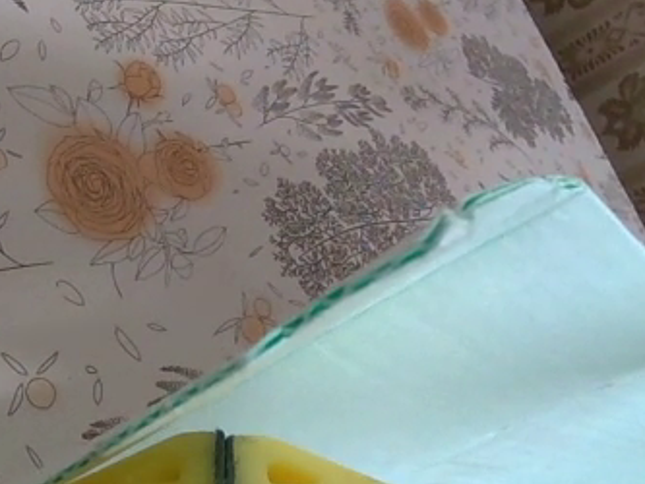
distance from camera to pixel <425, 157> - 16.7 inches
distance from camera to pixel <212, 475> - 3.1 inches
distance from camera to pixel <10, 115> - 9.5 inches
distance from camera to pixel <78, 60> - 10.7 inches
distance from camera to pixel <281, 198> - 12.7 inches
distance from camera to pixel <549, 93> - 23.5 inches
